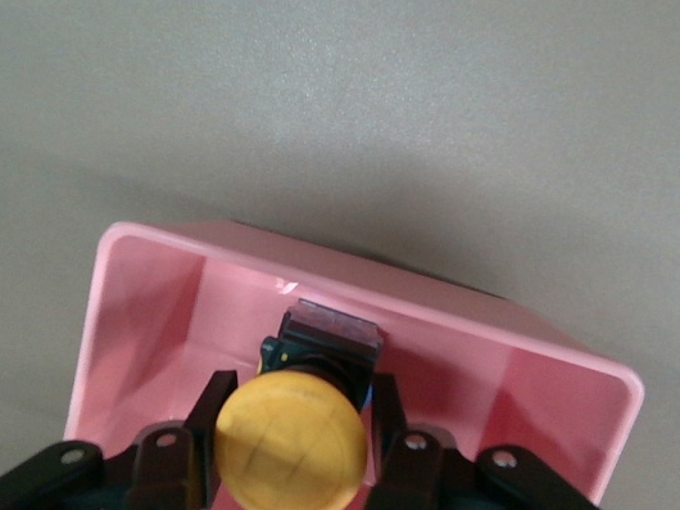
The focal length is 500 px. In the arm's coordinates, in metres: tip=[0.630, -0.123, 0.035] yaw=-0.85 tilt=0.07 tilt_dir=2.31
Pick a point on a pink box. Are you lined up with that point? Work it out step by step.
Pink box: at (186, 302)
Spot straight below the gripper: (306, 402)
Gap right in the image ≈ -0.051 m
Gap up in the image ≈ 0.026 m
Image right, in the arm's axes = (cos(yaw), sin(yaw)) = (cos(-0.85), sin(-0.85)) = (0.660, -0.751)
Image up, in the arm's axes = (-sin(yaw), cos(yaw)) = (0.751, 0.660)
Move = gap right × image right + gap up × image up = -0.051 × (0.660, -0.751) + 0.026 × (0.751, 0.660) = (-0.014, 0.055) m
Target = tip + move = (0.630, -0.123) + (-0.014, 0.055) = (0.616, -0.068) m
Length of the move = √((-0.014)² + 0.055²) = 0.057 m
Lined up (within 0.02 m)? 0.057 ≥ 0.02, so no
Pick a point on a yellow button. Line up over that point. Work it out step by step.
Yellow button: at (289, 443)
Spot straight below the gripper: (306, 402)
Gap right in the image ≈ 0.001 m
Gap up in the image ≈ 0.011 m (as if seen from straight overhead; perspective puts the point's pixel below the landing spot)
Image right, in the arm's axes = (cos(yaw), sin(yaw)) = (cos(-0.85), sin(-0.85)) = (0.660, -0.751)
Image up, in the arm's axes = (-sin(yaw), cos(yaw)) = (0.751, 0.660)
Move = gap right × image right + gap up × image up = 0.001 × (0.660, -0.751) + 0.011 × (0.751, 0.660) = (0.009, 0.007) m
Target = tip + move = (0.630, -0.123) + (0.009, 0.007) = (0.639, -0.116) m
Length of the move = √(0.009² + 0.007²) = 0.011 m
Lined up to begin with (within 0.02 m)? 0.011 < 0.02, so yes
